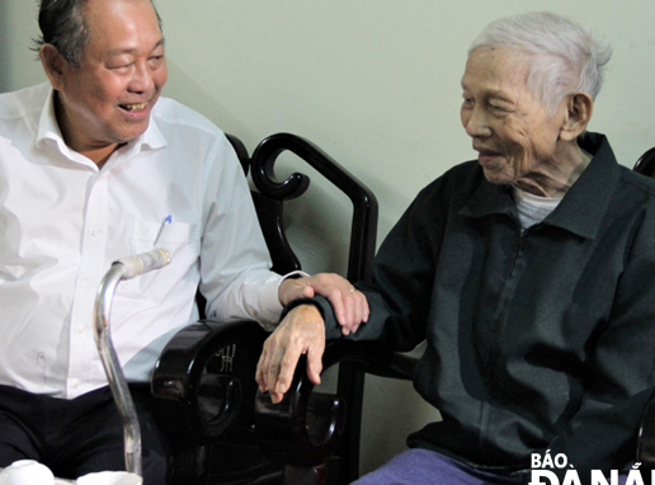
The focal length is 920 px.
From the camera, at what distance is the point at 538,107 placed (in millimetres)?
1524

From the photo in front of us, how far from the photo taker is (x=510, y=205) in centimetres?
164

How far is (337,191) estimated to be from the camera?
2.25 metres

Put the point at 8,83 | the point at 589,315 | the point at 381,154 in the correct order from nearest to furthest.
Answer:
the point at 589,315 → the point at 381,154 → the point at 8,83

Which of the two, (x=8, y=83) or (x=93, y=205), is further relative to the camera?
(x=8, y=83)

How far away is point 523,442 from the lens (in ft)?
5.20

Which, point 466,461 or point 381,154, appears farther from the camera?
point 381,154

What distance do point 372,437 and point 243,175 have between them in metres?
0.77

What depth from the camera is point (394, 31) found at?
2104 mm

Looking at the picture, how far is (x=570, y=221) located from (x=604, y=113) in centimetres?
48

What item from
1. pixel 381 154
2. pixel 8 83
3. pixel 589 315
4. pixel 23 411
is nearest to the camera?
pixel 589 315

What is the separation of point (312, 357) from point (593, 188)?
0.55 m

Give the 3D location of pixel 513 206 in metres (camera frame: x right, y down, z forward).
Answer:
(0.33, -0.06, 1.64)

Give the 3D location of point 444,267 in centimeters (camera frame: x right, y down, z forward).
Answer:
(22, 5, 169)

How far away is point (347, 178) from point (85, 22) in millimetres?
661

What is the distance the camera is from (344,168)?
2.19 m

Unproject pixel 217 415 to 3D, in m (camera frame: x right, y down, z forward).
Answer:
(-0.20, 0.32, 1.68)

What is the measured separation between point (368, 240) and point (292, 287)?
36 cm

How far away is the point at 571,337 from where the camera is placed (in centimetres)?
155

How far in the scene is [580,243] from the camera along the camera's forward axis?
1.55 m

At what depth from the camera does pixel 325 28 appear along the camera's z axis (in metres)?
2.19

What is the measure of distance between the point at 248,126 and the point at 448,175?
2.37 feet

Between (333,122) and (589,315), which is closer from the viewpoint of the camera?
(589,315)
